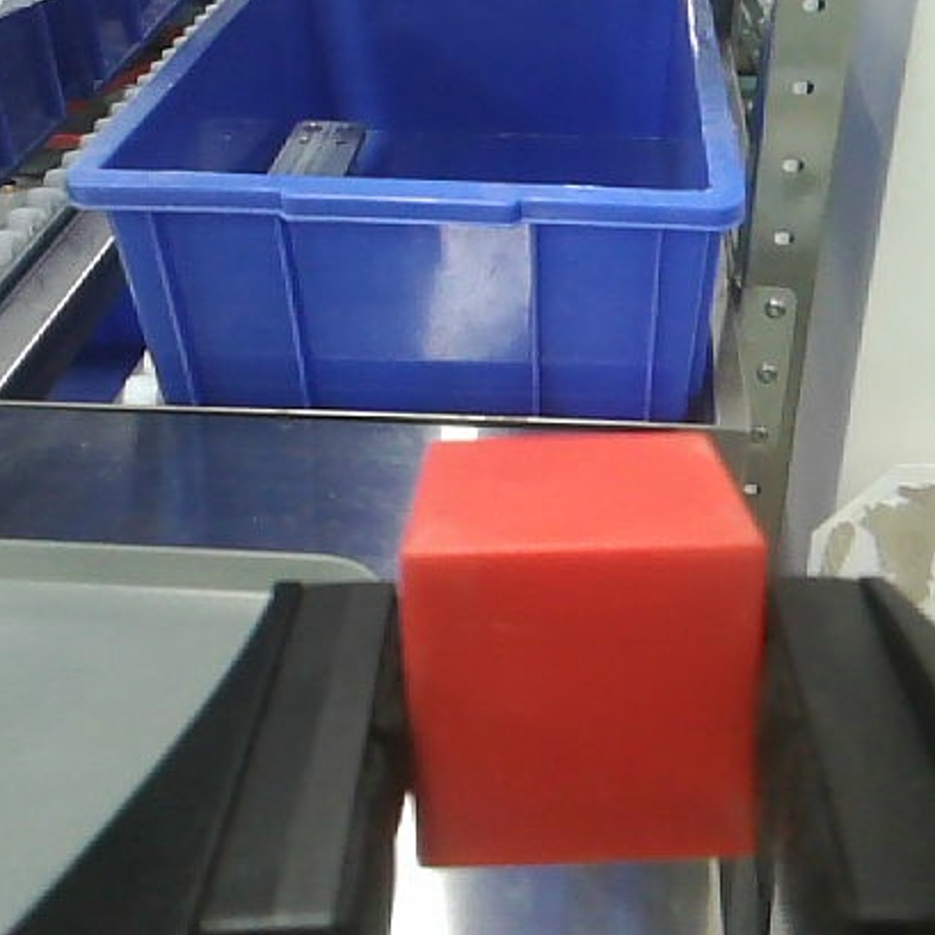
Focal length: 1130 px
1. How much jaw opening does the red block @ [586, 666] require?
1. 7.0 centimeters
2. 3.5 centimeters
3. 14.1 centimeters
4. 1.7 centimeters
2
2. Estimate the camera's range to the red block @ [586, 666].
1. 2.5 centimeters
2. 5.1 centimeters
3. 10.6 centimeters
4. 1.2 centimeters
3
